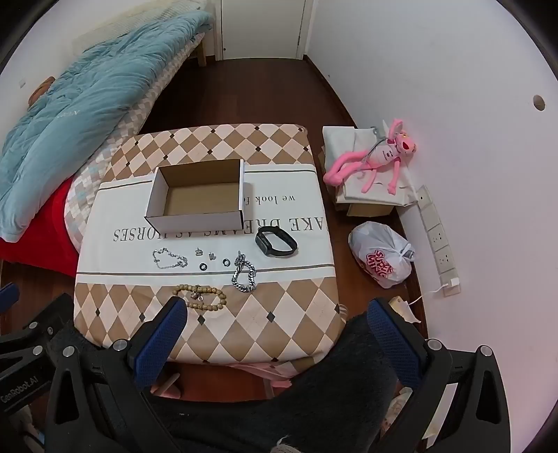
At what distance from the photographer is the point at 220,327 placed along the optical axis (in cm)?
33.5

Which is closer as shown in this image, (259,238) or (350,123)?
(259,238)

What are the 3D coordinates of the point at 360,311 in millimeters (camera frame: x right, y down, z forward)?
(344, 306, 803)

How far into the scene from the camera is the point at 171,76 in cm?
81.0

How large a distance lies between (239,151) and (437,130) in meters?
0.709

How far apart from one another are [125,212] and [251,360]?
1.354 ft

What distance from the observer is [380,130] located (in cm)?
85.7

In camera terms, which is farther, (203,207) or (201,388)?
(201,388)

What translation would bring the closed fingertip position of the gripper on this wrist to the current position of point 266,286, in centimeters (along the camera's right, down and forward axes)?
(-2.0, 5.1, 24.2)

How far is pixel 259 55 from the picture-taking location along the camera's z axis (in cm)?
168.0

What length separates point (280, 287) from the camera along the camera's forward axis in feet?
1.224

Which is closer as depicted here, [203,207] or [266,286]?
[266,286]

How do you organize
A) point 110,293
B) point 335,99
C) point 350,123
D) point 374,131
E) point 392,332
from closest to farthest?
point 392,332
point 110,293
point 374,131
point 350,123
point 335,99

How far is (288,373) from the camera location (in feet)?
1.265

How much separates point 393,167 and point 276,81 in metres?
1.319

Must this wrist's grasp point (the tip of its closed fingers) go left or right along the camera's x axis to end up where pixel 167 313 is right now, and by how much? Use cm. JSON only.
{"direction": "left", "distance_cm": 5.2}

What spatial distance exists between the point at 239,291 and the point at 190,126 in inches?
48.16

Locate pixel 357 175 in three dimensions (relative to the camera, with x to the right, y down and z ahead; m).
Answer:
(0.331, -0.255, 0.824)

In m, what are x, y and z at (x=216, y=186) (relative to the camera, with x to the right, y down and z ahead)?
(-0.132, -0.108, 0.444)

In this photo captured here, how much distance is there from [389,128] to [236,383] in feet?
4.130

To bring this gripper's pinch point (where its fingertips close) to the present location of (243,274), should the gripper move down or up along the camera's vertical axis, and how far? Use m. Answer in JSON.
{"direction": "down", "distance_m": 0.029}

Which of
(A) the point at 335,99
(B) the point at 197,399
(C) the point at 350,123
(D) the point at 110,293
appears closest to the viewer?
(D) the point at 110,293

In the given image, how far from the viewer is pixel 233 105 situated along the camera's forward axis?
1.272 meters

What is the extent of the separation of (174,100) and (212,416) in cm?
184.7

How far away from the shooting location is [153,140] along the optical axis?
19.58 inches

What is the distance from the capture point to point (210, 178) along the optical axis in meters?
0.432

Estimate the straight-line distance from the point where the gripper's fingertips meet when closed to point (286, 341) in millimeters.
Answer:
249
